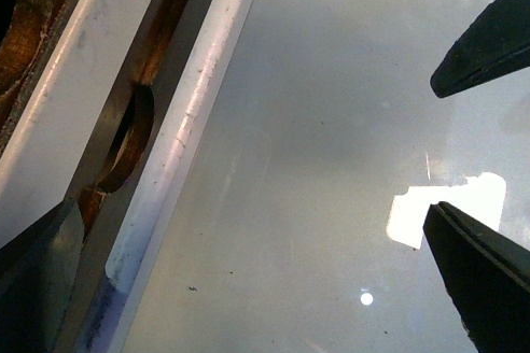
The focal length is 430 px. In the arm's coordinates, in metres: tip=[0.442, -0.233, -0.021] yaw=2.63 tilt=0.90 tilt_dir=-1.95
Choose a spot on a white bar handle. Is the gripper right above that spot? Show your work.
White bar handle: at (189, 100)
Going straight down, the gripper lands at: (267, 259)
Gap right in the image ≈ -0.014 m
Gap up in the image ≈ 0.022 m
Image right, in the arm's axes = (cos(yaw), sin(yaw)) = (cos(2.63), sin(2.63)) = (-0.872, 0.490)
Image up, in the arm's axes = (-sin(yaw), cos(yaw)) = (-0.490, -0.872)
Move = gap right × image right + gap up × image up = -0.014 × (-0.872, 0.490) + 0.022 × (-0.490, -0.872) = (0.001, -0.026) m
Goal = tip + move = (0.442, -0.233) + (0.001, -0.026) = (0.443, -0.259) m
Distance to move = √(0.001² + (-0.026)²) = 0.026 m
Lined up (within 0.02 m)? 0.026 ≥ 0.02, so no
